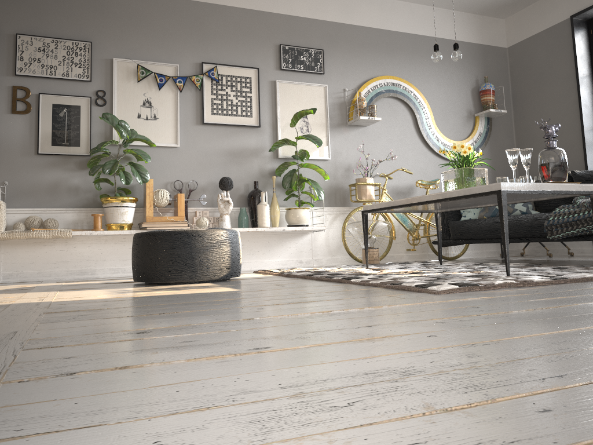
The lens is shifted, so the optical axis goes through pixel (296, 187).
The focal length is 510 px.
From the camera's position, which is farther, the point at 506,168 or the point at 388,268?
the point at 506,168

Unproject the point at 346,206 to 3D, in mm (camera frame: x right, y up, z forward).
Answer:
(525, -200, 5373)

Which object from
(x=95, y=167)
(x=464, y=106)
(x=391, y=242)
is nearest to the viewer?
(x=95, y=167)

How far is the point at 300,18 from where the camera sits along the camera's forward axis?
5429 millimetres

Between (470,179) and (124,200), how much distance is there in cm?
270

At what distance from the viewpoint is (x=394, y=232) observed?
534 centimetres

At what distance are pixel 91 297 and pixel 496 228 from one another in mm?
3293

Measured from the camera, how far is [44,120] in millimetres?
4339

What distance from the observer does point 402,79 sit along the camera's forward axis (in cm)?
579

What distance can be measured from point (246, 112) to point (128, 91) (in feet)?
3.66

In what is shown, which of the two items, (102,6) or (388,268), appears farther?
(102,6)

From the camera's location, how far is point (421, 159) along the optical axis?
581 centimetres

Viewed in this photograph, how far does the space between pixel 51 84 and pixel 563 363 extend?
4.53m

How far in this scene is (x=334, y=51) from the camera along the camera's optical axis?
5.54m

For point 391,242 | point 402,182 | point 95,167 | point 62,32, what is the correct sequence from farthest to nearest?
point 402,182
point 391,242
point 62,32
point 95,167

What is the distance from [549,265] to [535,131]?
9.85 feet

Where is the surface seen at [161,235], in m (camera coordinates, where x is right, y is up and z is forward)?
(-0.84, -0.30, 3.19)

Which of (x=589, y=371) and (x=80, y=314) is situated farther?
(x=80, y=314)

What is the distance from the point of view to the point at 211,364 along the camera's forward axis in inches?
38.0

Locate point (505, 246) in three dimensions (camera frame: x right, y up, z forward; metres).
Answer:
(1.07, -0.30, 2.64)

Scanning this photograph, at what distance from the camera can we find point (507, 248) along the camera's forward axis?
8.65 ft

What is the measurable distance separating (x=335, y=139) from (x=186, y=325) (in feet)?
13.5

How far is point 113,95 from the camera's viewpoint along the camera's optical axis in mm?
4571
